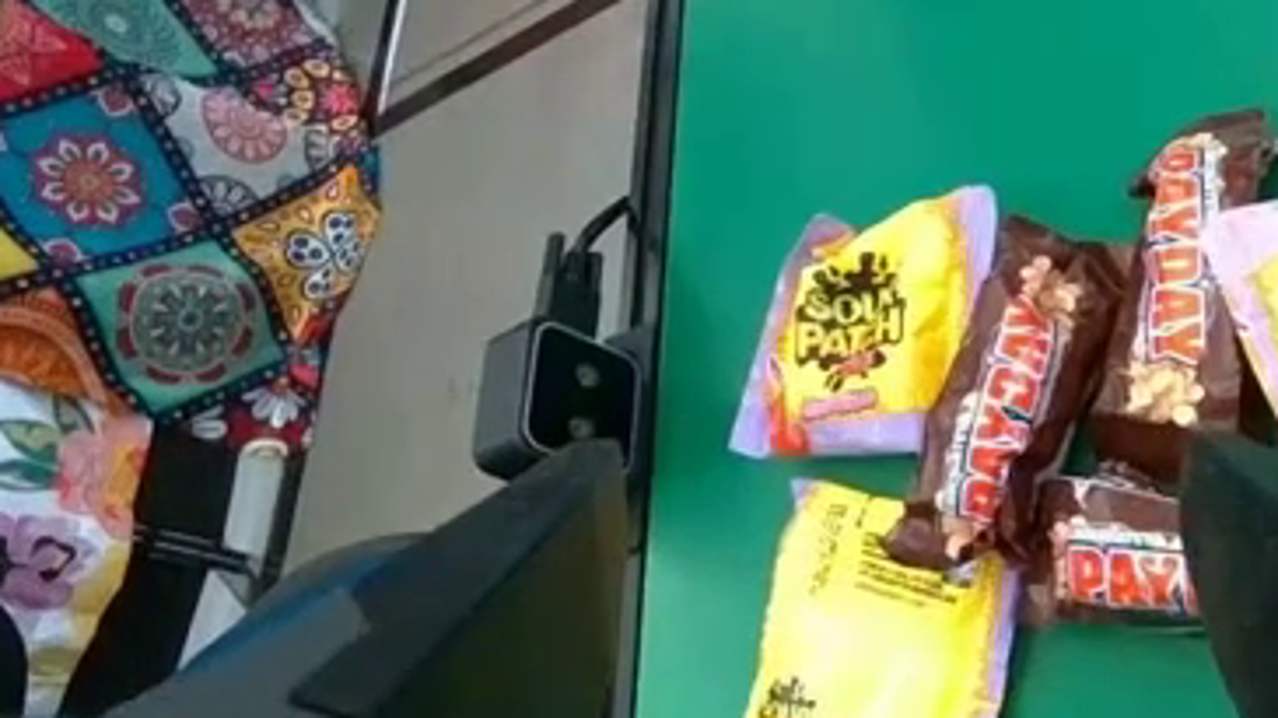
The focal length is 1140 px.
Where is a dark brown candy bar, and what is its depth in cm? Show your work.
Position in the image: (1010, 401)
Endpoints: (946, 568), (1070, 244)
Size in pixels = sqrt((1070 - 946)^2 + (568 - 244)^2) = 347 px
Real size ≈ 8.6 cm
Distance = focal length * real size / size in pixels = 1140 * 8.6 / 347 = 28.3 cm
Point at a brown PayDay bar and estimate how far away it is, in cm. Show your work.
Position in the image: (1111, 569)
Endpoints: (1115, 478), (1115, 621)
Size in pixels = 621 - 478 = 143 px
Real size ≈ 3.1 cm
Distance = focal length * real size / size in pixels = 1140 * 3.1 / 143 = 24.7 cm
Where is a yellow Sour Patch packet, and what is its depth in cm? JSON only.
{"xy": [880, 691], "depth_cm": 28.2}
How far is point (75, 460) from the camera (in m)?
1.783
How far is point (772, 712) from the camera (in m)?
0.300
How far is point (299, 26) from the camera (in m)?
2.542
